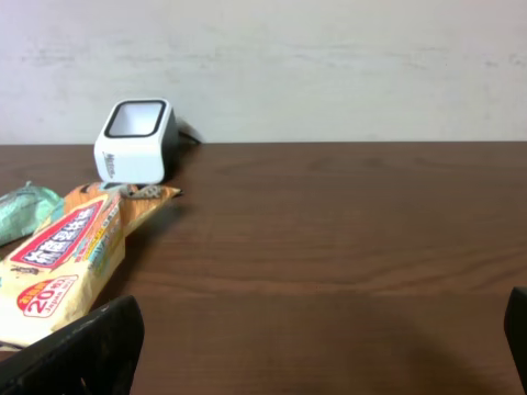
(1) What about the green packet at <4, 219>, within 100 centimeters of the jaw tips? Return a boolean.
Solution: true
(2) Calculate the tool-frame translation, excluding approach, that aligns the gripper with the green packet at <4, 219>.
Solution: 32.9 centimeters left; 10.5 centimeters down
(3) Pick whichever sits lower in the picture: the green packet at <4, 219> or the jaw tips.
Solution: the jaw tips
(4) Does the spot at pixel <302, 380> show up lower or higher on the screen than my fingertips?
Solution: lower
